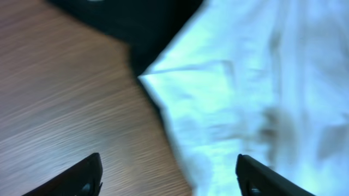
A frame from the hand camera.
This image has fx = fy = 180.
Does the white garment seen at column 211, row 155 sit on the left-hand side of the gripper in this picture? No.
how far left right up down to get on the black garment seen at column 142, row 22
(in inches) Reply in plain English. Lining up the fingers on the black garment seen at column 142, row 22 means moving them 1.2 inches to the left and 2.6 inches up.
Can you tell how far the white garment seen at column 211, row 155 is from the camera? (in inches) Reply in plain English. The depth of the white garment seen at column 211, row 155 is 6.4 inches.
